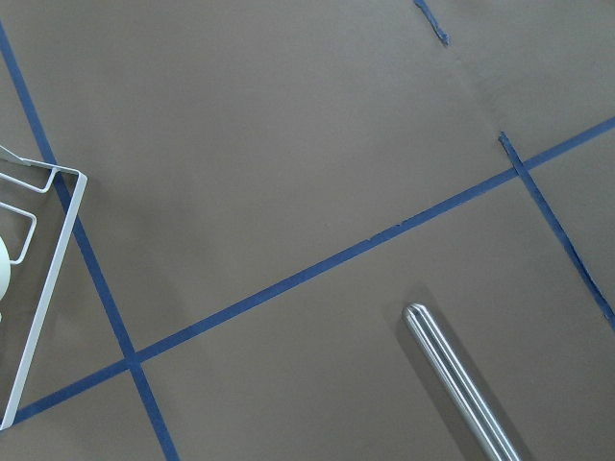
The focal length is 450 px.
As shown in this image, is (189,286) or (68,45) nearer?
(189,286)

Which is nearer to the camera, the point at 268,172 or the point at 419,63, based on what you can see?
the point at 268,172

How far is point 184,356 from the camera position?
39.0 centimetres

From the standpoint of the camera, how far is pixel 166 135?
0.43 metres

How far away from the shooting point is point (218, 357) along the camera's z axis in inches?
15.38

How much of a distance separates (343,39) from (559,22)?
0.23 metres

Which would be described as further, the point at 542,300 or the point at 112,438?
the point at 542,300

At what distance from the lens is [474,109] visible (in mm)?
447

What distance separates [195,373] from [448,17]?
16.99 inches

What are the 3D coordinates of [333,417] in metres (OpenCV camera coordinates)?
(0.022, 0.158, 0.384)

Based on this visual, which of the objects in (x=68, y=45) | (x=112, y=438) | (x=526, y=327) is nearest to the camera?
(x=112, y=438)

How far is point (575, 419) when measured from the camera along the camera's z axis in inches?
15.40

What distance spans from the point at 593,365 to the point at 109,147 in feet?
1.61

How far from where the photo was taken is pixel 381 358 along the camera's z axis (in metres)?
0.40

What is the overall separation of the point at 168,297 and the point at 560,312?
357mm

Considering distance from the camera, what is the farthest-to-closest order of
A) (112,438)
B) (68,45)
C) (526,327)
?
(68,45) > (526,327) > (112,438)

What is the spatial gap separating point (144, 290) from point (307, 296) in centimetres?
14.5

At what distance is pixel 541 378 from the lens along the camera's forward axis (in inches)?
15.62

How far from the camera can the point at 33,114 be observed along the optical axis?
1.405ft

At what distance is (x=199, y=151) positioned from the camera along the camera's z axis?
42.8cm

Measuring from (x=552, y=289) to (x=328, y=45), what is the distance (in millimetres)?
321

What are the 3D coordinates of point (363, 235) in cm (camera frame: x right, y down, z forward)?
(5.2, 0.2, 41.7)

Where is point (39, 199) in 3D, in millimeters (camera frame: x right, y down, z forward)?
(-248, -31, 412)
